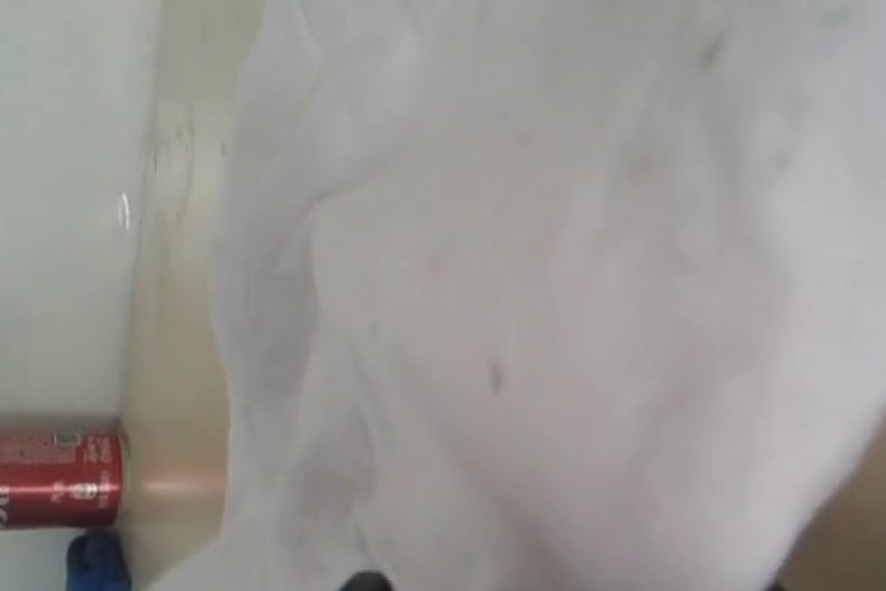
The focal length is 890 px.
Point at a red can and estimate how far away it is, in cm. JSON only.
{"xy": [33, 478], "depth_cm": 58.0}
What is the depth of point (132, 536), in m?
0.594
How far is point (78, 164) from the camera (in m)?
0.583
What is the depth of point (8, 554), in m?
0.646
